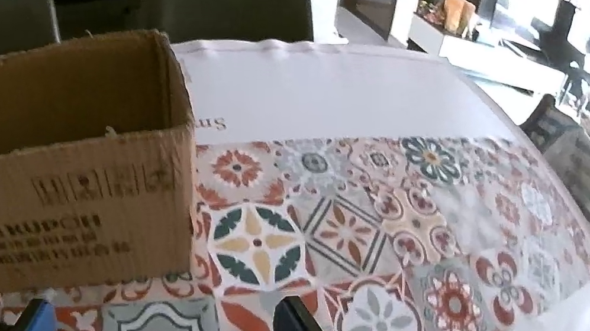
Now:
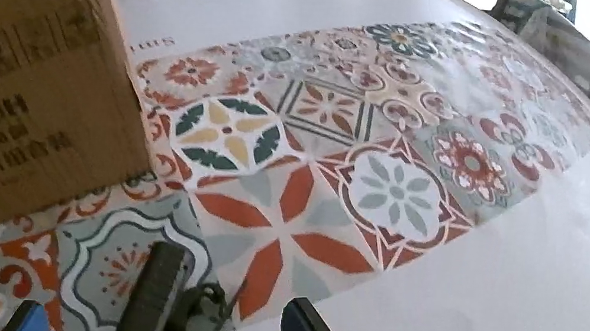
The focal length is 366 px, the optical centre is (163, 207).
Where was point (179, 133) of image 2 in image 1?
[217, 237]
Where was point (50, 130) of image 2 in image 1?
[115, 239]
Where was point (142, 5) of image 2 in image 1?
[201, 66]
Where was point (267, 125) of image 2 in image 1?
[291, 244]
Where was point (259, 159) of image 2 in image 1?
[278, 278]
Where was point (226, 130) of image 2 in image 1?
[257, 242]
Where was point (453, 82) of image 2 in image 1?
[466, 214]
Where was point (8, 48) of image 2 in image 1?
[95, 183]
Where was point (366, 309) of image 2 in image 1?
out of view
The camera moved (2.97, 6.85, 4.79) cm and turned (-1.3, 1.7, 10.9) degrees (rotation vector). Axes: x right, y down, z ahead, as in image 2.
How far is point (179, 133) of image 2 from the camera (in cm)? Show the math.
Match in image 1: (217, 237)
Lens distortion: small
Corrected for the turn = (217, 237) rotated by (1.3, -1.7, -10.9) degrees = (210, 219)
Disparity in y = 219 − 133 = 86 px
Pixels from centre = 219 − 207 = 12 px
Depth = (focal length × move down − pixels from centre × move ahead) ÷ disparity = (366 × 6.85 − 12 × 4.79) ÷ 86 = (2507.1 − 57.48) ÷ 86 = 2449.62 ÷ 86 = 28.5 cm
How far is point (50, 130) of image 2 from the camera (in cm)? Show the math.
Match in image 1: (115, 239)
Lens distortion: too large to triangulate
Estimated depth ≈ 20.2 cm
